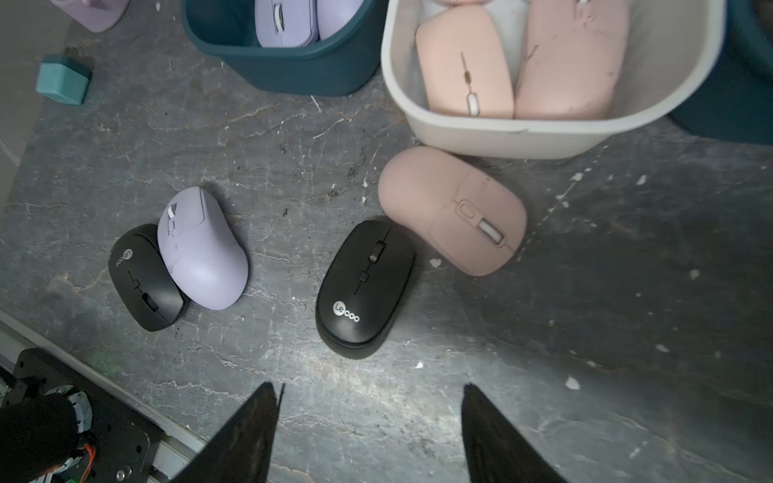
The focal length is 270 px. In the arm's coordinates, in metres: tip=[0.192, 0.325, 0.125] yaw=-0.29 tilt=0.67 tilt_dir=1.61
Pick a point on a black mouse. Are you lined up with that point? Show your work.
Black mouse: at (366, 277)
Where the gripper would land if it went straight down: (410, 339)
Error right in the image ≈ -0.027 m
Error up in the image ≈ 0.042 m
Image right, in the arm's axes = (cos(yaw), sin(yaw)) = (cos(-0.29), sin(-0.29)) = (0.958, -0.286)
Image up, in the arm's axes = (-sin(yaw), cos(yaw)) = (0.286, 0.958)
Move = error right × image right + error up × image up = -0.027 × (0.958, -0.286) + 0.042 × (0.286, 0.958) = (-0.014, 0.048) m
New position = tip + move = (0.192, 0.325) + (-0.014, 0.048) = (0.178, 0.373) m
Distance to move = √((-0.014)² + 0.048²) = 0.050 m
Lined up (within 0.02 m)? 0.050 ≥ 0.02, so no
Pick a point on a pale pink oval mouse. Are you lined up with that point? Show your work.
Pale pink oval mouse: at (439, 197)
Where the gripper would land if it went straight down: (410, 339)
Error right in the image ≈ 0.024 m
Error up in the image ≈ 0.091 m
Image right, in the arm's axes = (cos(yaw), sin(yaw)) = (cos(-0.29), sin(-0.29)) = (0.958, -0.286)
Image up, in the arm's axes = (-sin(yaw), cos(yaw)) = (0.286, 0.958)
Move = error right × image right + error up × image up = 0.024 × (0.958, -0.286) + 0.091 × (0.286, 0.958) = (0.049, 0.080) m
New position = tip + move = (0.192, 0.325) + (0.049, 0.080) = (0.241, 0.405) m
Distance to move = √(0.049² + 0.080²) = 0.094 m
Lined up (within 0.02 m)? 0.094 ≥ 0.02, so no
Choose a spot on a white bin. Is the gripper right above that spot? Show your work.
White bin: at (677, 29)
Where the gripper would land if it went straight down: (410, 339)
Error right in the image ≈ 0.147 m
Error up in the image ≈ 0.160 m
Image right, in the arm's axes = (cos(yaw), sin(yaw)) = (cos(-0.29), sin(-0.29)) = (0.958, -0.286)
Image up, in the arm's axes = (-sin(yaw), cos(yaw)) = (0.286, 0.958)
Move = error right × image right + error up × image up = 0.147 × (0.958, -0.286) + 0.160 × (0.286, 0.958) = (0.187, 0.111) m
New position = tip + move = (0.192, 0.325) + (0.187, 0.111) = (0.379, 0.436) m
Distance to move = √(0.187² + 0.111²) = 0.217 m
Lined up (within 0.02 m)? 0.217 ≥ 0.02, so no
